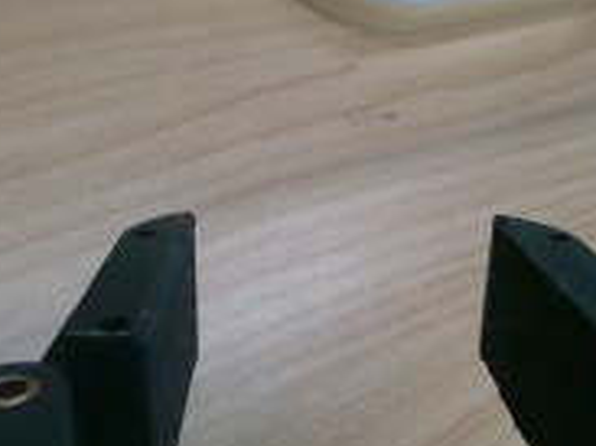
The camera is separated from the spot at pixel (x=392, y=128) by 20.5 cm.
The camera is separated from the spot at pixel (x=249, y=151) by 18.0 cm.
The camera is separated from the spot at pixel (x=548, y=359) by 8.3 cm.
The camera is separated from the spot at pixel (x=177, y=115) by 18.0 cm.
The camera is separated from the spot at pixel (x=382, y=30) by 23.1 cm.
